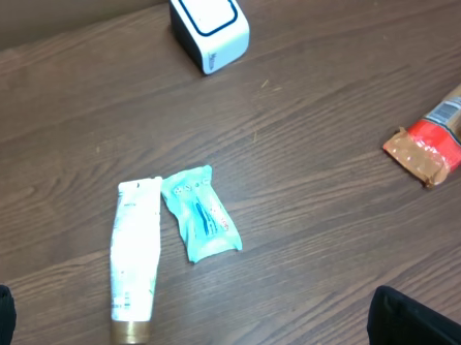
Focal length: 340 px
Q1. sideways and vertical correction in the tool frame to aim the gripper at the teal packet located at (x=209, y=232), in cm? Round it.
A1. right by 3 centimeters and down by 18 centimeters

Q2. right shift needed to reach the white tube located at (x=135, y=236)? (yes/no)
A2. no

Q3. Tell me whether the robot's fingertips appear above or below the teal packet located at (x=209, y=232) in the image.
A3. below

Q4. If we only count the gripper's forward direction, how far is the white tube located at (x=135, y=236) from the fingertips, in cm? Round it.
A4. 30 centimeters

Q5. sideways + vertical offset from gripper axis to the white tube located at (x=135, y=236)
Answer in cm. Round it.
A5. left by 7 centimeters and down by 18 centimeters

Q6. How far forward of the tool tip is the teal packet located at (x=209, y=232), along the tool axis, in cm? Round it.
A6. 31 centimeters

